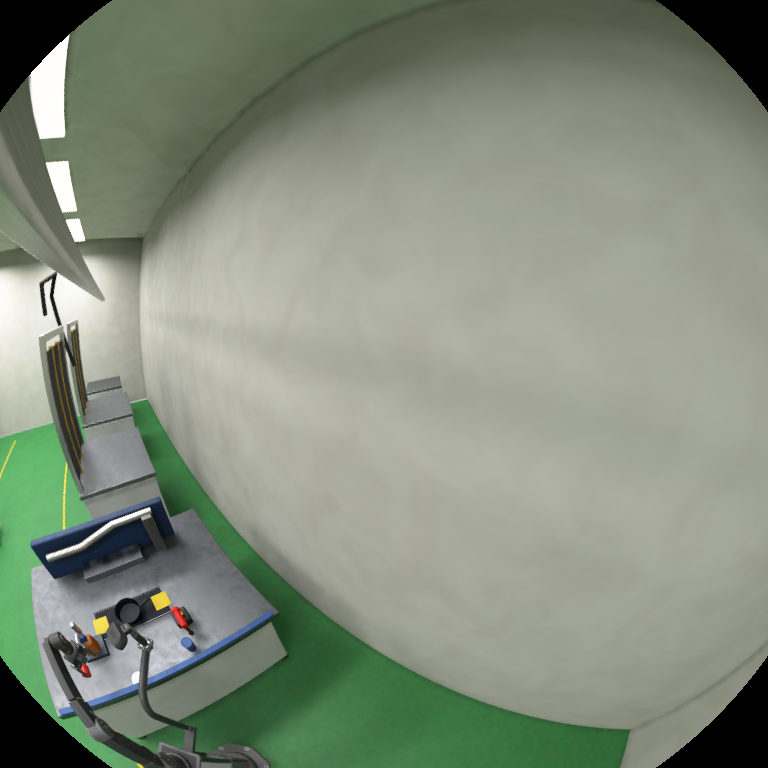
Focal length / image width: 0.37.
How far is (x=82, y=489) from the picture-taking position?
134.1 centimetres

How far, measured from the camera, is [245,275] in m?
1.436

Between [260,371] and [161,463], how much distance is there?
11.578 ft

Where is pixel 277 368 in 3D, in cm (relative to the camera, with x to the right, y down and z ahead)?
(-53.9, -7.8, 136.7)

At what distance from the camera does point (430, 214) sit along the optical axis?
2.519 feet

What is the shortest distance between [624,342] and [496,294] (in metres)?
0.376

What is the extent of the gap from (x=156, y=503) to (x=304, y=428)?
1217 millimetres

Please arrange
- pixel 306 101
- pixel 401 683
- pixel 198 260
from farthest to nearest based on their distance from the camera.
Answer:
pixel 198 260, pixel 401 683, pixel 306 101

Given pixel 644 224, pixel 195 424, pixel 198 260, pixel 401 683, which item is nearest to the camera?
pixel 644 224

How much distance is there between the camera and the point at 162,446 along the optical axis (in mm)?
3726

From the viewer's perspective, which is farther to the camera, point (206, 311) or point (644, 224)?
point (206, 311)

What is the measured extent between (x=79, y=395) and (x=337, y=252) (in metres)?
4.166

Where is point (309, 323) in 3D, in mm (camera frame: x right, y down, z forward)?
(-318, -258, 1166)

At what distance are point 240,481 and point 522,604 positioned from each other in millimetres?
2127

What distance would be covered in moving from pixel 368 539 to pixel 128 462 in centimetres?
262.6

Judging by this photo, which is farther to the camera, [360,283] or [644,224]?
[360,283]

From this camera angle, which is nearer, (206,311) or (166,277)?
(206,311)

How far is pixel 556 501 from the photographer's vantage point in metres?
0.695

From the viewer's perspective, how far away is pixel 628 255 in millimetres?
473

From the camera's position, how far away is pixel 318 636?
156.5cm

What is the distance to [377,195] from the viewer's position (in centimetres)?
85.7

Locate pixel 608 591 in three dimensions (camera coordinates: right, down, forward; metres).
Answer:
(0.795, 0.735, 0.582)

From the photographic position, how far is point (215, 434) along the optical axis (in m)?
2.175
